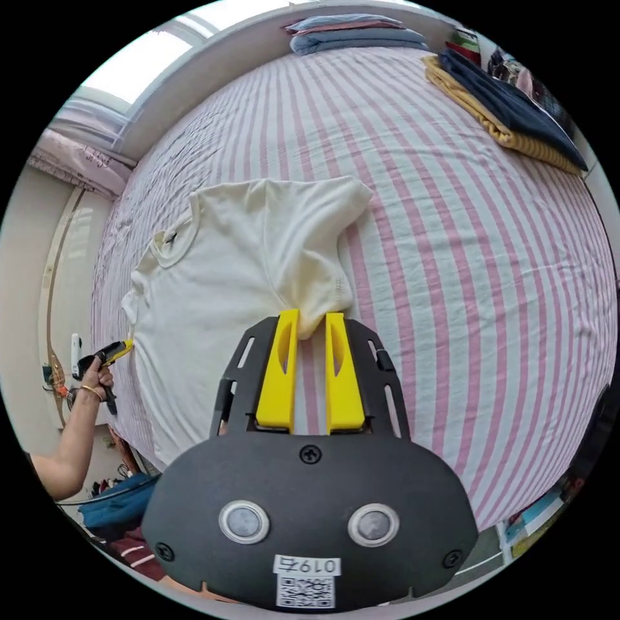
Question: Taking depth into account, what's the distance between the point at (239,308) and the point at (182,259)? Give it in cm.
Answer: 19

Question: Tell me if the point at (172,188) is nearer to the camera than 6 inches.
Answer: no

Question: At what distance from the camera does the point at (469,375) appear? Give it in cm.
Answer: 13

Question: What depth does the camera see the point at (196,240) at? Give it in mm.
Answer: 268

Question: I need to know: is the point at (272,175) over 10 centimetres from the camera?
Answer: yes

